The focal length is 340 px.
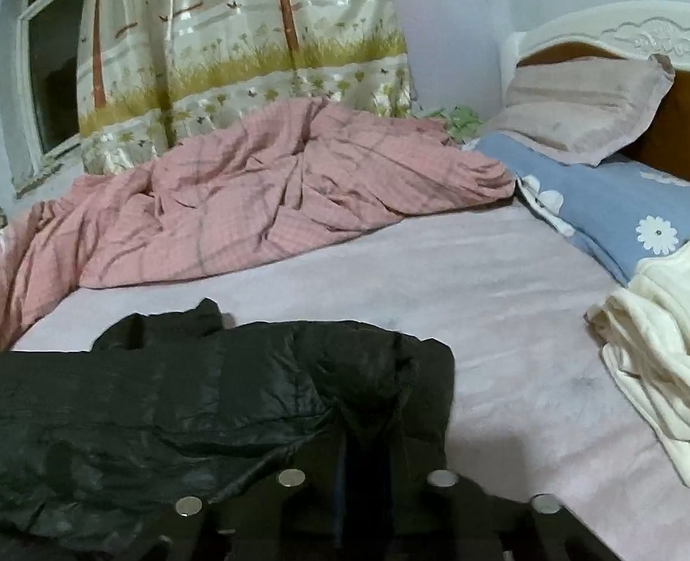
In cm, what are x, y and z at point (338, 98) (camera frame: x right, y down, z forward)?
(-2.9, -61.3, 102.5)

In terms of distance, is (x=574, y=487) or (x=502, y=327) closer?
(x=574, y=487)

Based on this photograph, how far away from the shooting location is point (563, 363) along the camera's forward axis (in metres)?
0.235

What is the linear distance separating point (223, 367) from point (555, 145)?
2.183 feet

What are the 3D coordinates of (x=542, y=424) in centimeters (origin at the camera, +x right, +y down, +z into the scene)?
(13.8, 9.7, 19.2)

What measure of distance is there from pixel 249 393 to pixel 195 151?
604mm

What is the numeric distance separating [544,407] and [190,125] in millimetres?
1236

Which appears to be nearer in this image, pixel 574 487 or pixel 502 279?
pixel 574 487

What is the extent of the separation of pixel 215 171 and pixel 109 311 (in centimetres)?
34.4

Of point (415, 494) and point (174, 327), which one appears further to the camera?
point (174, 327)

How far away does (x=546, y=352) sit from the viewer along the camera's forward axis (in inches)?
9.87

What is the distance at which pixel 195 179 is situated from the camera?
624 millimetres

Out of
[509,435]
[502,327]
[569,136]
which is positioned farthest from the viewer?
[569,136]

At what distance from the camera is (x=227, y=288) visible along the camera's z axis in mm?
430

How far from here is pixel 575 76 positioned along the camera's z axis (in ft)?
1.969

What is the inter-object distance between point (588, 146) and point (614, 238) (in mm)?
272

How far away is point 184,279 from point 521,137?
0.700 metres

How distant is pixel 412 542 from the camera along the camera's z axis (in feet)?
0.181

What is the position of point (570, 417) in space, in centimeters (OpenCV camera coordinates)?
(16.3, 9.5, 19.1)

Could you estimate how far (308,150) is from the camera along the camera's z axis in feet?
2.025

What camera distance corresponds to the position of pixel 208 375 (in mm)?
239

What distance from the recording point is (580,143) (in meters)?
0.491

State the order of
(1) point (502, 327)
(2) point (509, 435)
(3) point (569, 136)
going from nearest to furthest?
(2) point (509, 435) → (1) point (502, 327) → (3) point (569, 136)
